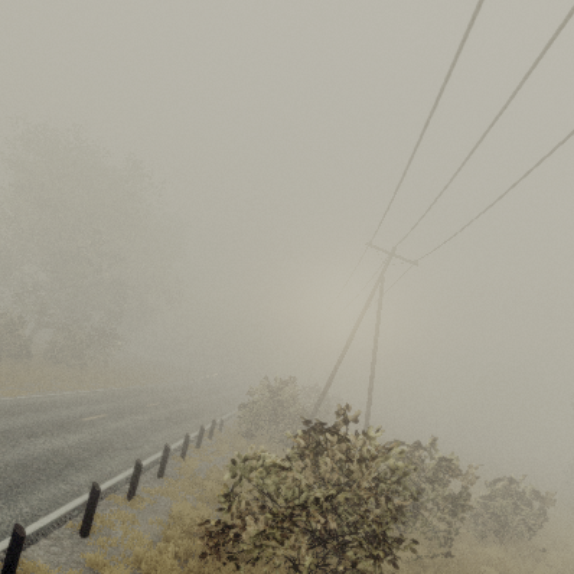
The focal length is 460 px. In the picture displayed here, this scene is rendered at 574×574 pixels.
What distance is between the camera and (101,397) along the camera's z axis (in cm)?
2347

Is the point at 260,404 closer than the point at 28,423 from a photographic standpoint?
No

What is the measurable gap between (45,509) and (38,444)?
4.36m

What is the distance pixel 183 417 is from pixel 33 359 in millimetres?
15433

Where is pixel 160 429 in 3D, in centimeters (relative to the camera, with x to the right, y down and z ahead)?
(-568, 637, 1952)

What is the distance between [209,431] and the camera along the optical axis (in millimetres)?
20964

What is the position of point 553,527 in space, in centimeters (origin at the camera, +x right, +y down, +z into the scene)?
(1172, 1081, 2072)

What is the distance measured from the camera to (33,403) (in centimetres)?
1791

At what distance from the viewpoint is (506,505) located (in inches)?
632

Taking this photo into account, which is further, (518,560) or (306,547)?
(518,560)

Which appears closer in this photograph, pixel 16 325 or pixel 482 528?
pixel 482 528

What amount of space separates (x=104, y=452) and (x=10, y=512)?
5657mm

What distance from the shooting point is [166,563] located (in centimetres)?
721

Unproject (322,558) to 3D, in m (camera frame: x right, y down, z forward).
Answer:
(0.67, 5.45, 8.80)

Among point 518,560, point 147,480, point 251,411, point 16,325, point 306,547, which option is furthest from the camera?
point 16,325

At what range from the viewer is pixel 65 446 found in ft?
43.0

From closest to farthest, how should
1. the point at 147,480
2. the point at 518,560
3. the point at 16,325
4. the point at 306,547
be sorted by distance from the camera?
1. the point at 306,547
2. the point at 147,480
3. the point at 518,560
4. the point at 16,325

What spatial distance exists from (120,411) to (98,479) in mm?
9753
